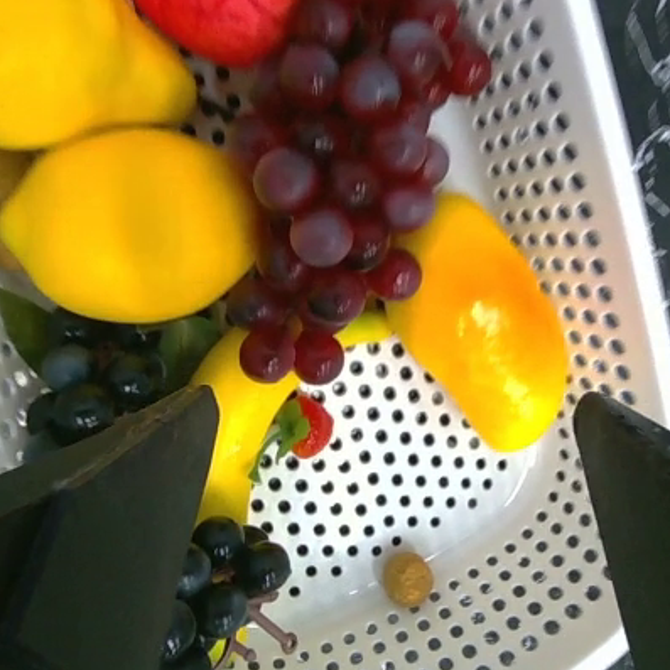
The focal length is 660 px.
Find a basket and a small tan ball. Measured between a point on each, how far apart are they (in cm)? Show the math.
Basket: at (606, 210), depth ≈ 24.6 cm
Small tan ball: at (405, 578), depth ≈ 30.3 cm
Gap in the image plane ≈ 17.7 cm
Depth gap = 30.3 - 24.6 = 5.7 cm
Total distance = √(gap in the image plane² + depth gap²) = √(17.7² + 5.7²) = 18.6 cm
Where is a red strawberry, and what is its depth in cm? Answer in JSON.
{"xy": [313, 427], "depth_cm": 28.0}
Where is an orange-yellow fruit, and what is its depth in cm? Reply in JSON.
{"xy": [486, 329], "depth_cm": 26.1}
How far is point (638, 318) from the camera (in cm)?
25.3
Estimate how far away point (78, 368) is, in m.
0.220
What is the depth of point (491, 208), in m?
0.303
